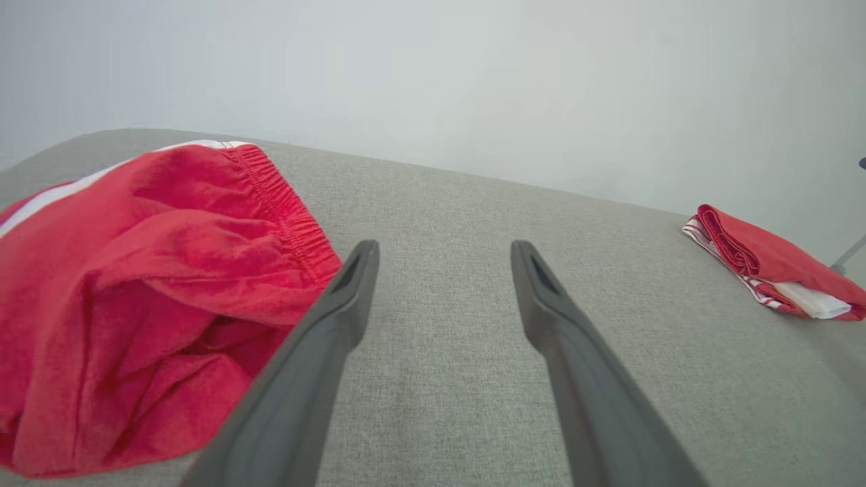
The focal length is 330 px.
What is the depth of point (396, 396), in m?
0.167
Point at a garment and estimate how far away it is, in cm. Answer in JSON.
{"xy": [170, 261], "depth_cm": 10.5}
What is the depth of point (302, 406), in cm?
6.1
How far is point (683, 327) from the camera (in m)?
0.259
